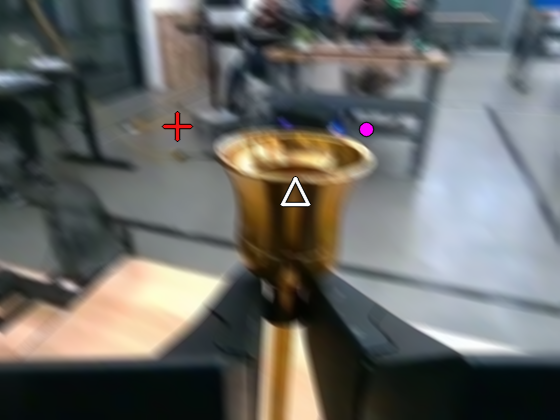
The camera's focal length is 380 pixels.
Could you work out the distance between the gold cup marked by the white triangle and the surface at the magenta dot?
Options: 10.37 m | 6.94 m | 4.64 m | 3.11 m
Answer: 3.11 m
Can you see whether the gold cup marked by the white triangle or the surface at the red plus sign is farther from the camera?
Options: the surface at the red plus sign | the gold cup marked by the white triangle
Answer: the surface at the red plus sign
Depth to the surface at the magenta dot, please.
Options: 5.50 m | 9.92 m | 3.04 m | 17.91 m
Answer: 3.04 m
